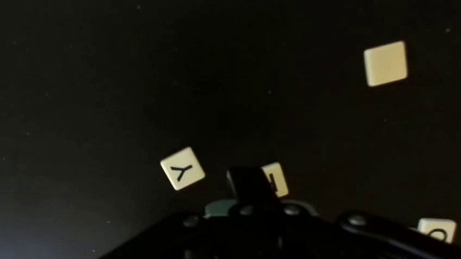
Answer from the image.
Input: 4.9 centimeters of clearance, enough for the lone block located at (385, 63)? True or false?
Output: True
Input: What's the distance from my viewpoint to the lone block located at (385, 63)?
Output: Around 20.4 centimeters.
